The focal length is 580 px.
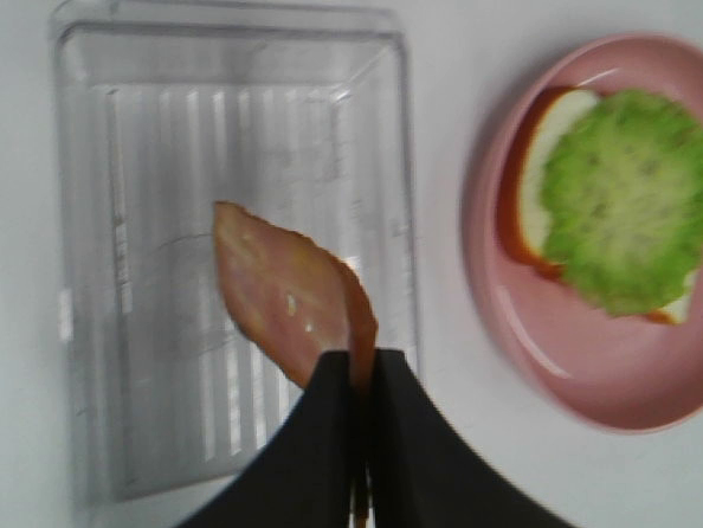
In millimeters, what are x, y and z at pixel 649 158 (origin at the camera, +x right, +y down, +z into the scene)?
(158, -56, 309)

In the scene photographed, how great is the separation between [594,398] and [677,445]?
85mm

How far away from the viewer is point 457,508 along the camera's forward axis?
67mm

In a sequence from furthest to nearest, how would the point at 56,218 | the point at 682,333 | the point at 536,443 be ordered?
1. the point at 682,333
2. the point at 536,443
3. the point at 56,218

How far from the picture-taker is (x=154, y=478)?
25.8cm

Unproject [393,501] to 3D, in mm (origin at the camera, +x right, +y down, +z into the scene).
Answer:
(5, 31, 78)

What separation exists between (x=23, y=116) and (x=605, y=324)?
31.1 centimetres

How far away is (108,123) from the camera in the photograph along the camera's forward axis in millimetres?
248

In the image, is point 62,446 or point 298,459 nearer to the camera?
point 298,459

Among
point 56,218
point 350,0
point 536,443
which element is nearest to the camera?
point 56,218

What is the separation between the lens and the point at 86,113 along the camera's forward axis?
245 mm

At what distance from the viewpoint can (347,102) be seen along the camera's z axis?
283 millimetres

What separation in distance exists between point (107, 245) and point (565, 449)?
264 mm

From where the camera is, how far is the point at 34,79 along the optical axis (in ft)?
0.78

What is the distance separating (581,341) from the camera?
1.091ft

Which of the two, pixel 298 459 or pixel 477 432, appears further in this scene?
pixel 477 432

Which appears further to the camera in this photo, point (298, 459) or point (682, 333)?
point (682, 333)

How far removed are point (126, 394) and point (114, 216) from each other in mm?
76

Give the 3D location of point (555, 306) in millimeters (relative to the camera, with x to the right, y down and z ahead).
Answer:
(113, 23, 326)

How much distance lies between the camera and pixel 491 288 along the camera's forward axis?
29.1 centimetres

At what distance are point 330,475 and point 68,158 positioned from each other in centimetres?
21.5

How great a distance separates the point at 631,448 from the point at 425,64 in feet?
0.83

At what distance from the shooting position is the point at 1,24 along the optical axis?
23.4 cm
